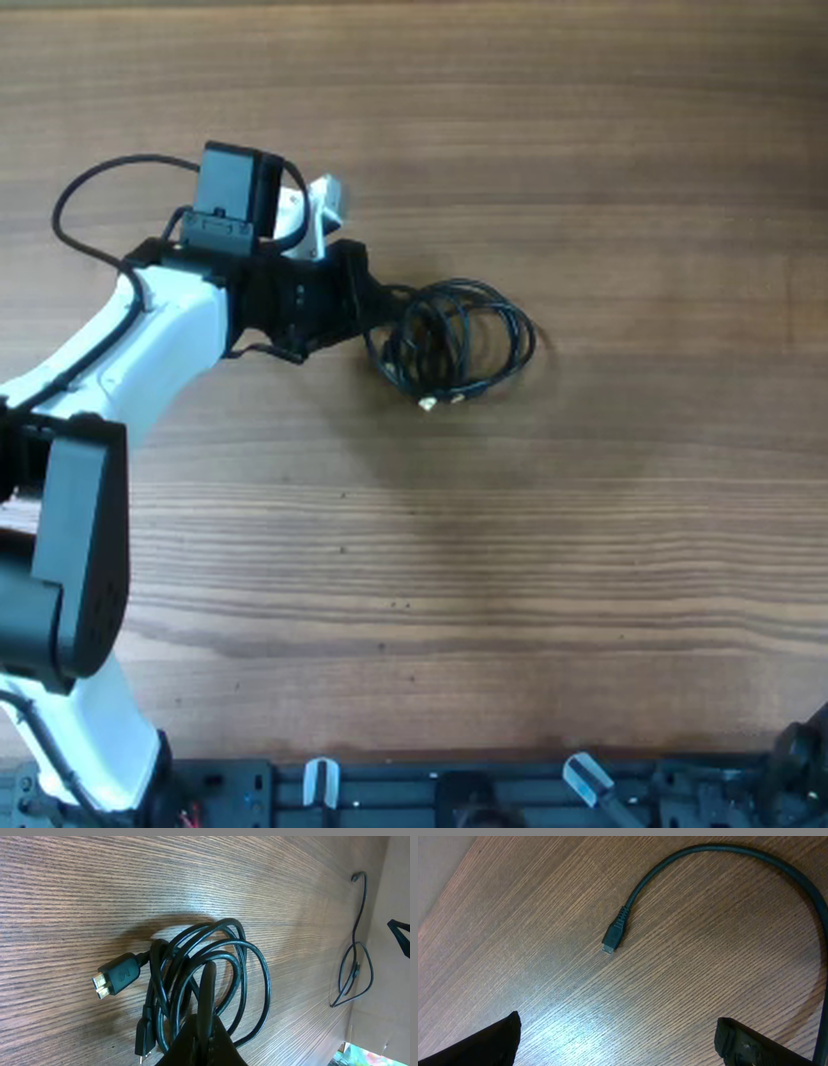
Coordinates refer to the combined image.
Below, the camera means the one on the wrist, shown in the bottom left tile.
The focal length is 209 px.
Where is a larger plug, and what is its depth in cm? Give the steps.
Pixel: (118, 976)
Endpoints: (95, 987), (139, 963)
Span in pixels = sqrt((139 - 95)^2 + (987 - 963)^2) = 50 px
Real span: about 2.6 cm
Depth = focal length * real span / span in pixels = 209 * 2.6 / 50 = 10.9 cm
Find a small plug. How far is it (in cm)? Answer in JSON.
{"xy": [144, 1043], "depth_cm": 12.5}
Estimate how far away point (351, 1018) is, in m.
0.750
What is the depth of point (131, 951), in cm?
13.6
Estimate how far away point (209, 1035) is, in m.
0.072
